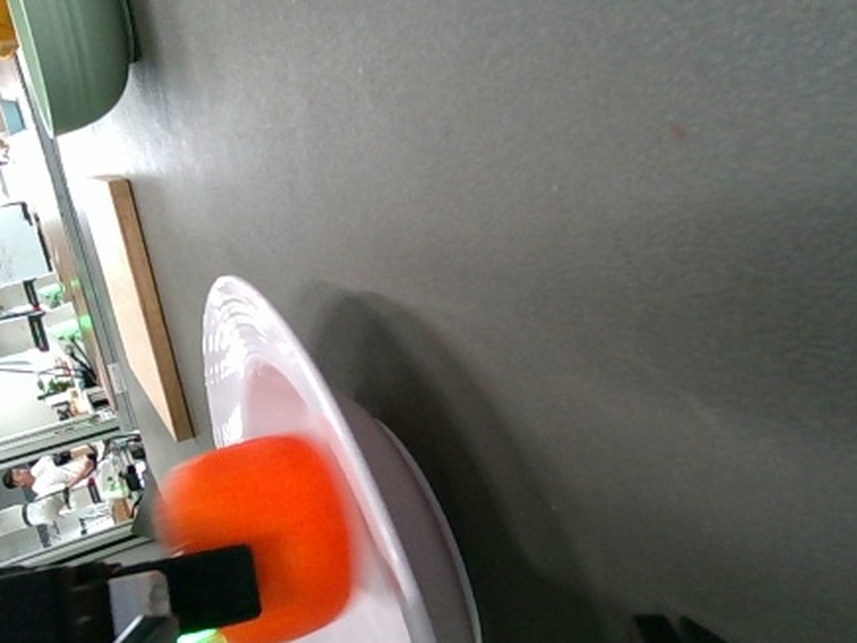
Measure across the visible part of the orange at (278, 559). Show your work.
Physical size ≈ 6.5 cm
Edge pixels: (223, 449), (315, 632)
Apparent size = sqrt((315 - 223)^2 + (632 - 449)^2) = 205 px
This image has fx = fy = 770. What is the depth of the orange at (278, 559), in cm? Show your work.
Distance from the camera = focal length * physical size / apparent size = 770 * 6.5 / 205 = 24.4 cm
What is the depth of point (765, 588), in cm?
12.1
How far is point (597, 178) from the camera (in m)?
0.13
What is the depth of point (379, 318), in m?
0.23
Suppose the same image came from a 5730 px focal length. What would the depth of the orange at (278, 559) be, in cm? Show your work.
Distance from the camera = focal length * physical size / apparent size = 5730 * 6.5 / 205 = 181.7 cm
